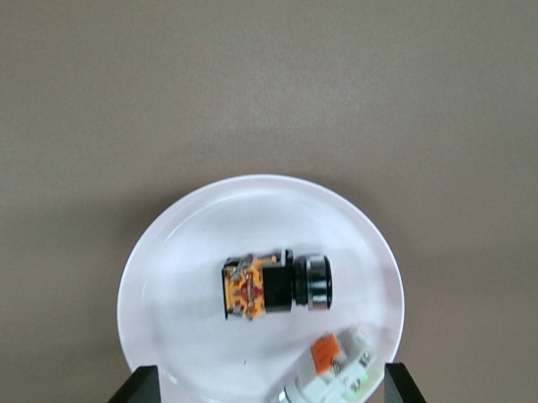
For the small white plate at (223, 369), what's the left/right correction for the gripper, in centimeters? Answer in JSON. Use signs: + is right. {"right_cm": -4.0}
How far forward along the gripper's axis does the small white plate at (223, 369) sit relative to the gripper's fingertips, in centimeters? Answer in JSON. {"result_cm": 9.7}
